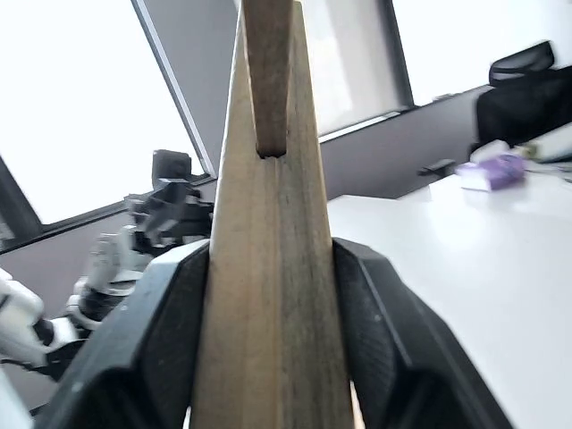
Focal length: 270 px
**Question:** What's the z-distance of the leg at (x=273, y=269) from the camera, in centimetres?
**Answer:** 8.4

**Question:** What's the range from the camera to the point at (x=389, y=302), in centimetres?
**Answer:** 6.0

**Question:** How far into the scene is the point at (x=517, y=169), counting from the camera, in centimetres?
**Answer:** 64.2

